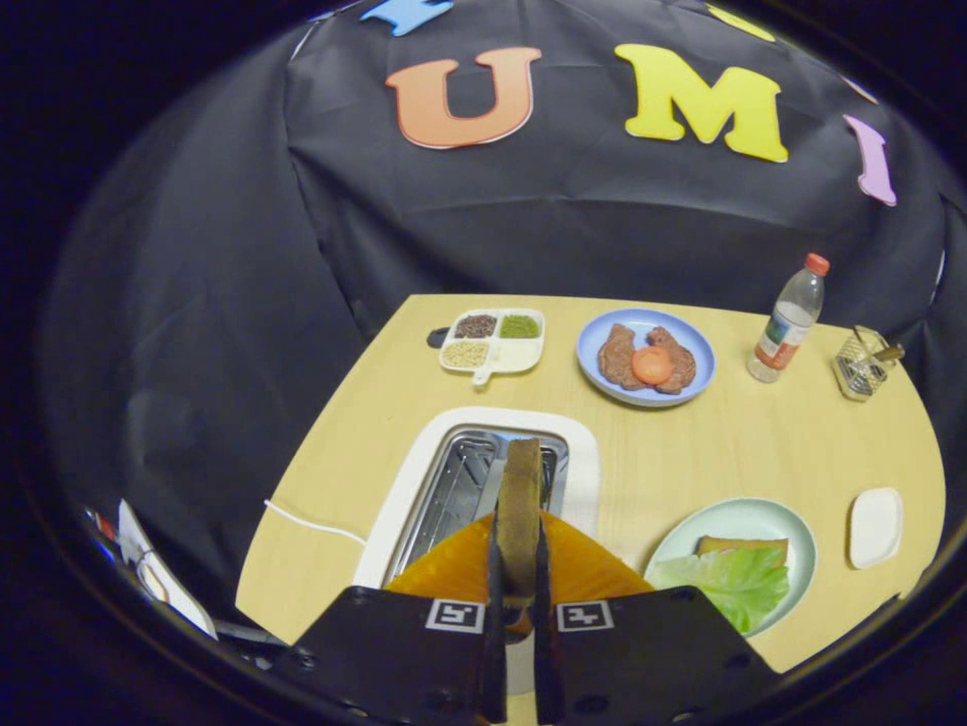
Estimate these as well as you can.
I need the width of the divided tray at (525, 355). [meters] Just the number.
0.156

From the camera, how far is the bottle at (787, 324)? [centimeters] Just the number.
33.7

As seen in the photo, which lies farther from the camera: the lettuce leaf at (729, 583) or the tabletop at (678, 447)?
tabletop

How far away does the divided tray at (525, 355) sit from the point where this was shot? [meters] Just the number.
0.471

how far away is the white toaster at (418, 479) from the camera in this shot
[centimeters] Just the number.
18.8

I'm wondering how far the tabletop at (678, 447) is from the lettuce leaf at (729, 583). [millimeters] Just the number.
202

